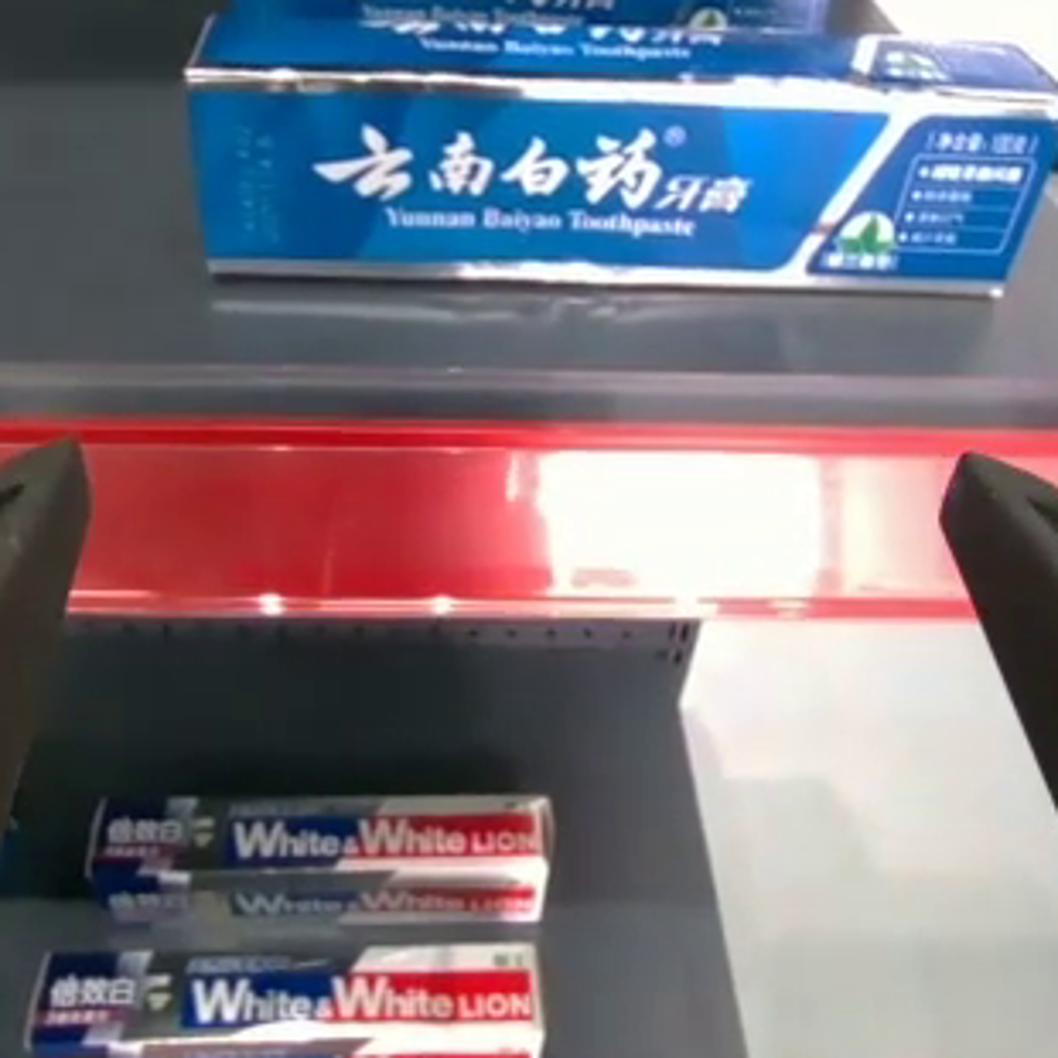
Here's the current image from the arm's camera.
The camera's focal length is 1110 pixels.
Estimate the physical length of the blue box near x=605, y=155 from the picture. [cm]
18.1
will need to grip the blue box near x=605, y=155, how wide is it
[cm]
5.2
Depth reading at the blue box near x=605, y=155? [cm]
23.0
